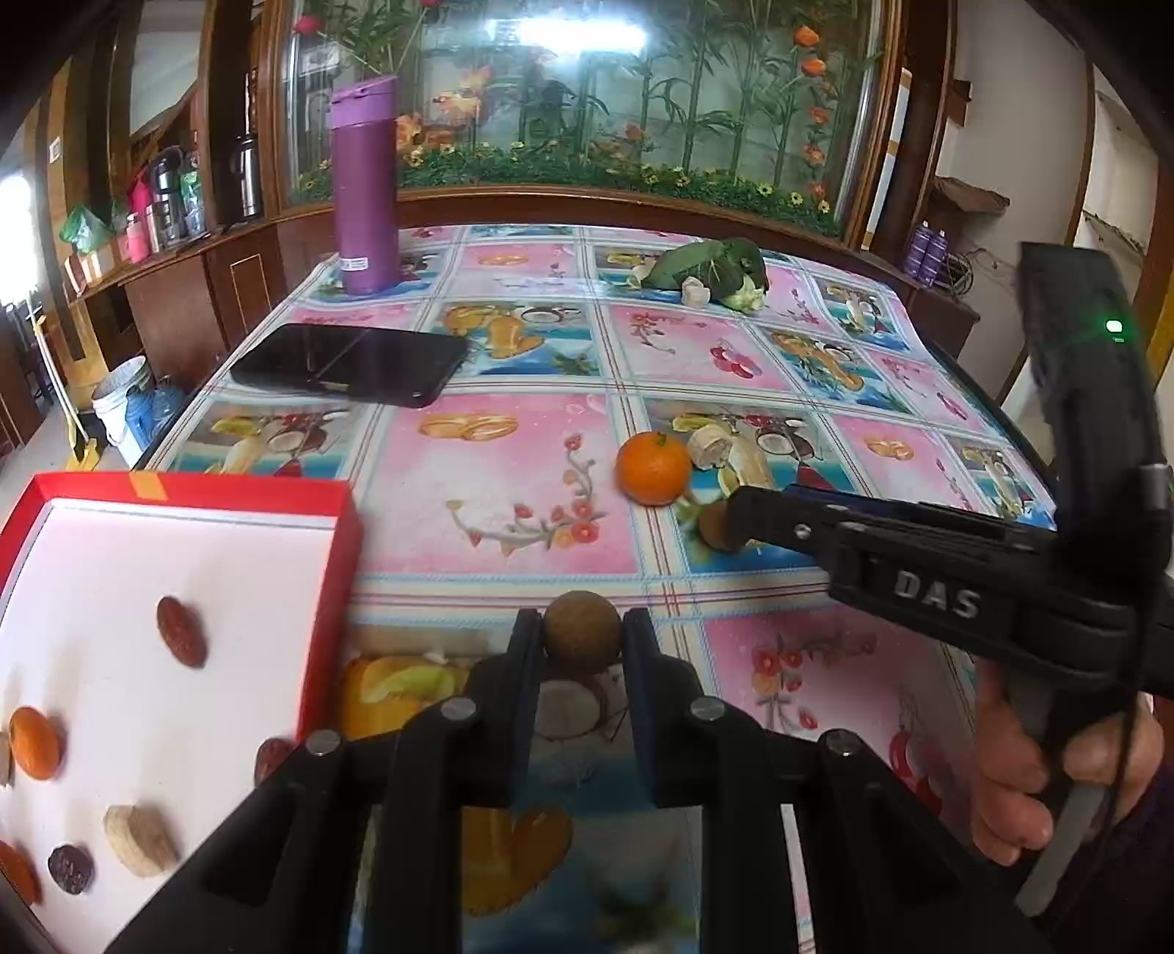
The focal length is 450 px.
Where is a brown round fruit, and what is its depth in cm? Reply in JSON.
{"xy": [580, 624], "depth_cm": 11.2}
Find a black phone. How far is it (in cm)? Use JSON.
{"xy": [385, 365], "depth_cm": 25.7}
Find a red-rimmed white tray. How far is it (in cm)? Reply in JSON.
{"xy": [263, 555], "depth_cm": 15.8}
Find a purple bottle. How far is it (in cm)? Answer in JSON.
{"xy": [381, 233], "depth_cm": 33.5}
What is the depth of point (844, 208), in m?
1.03
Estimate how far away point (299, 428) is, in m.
0.23
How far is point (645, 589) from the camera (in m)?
0.18
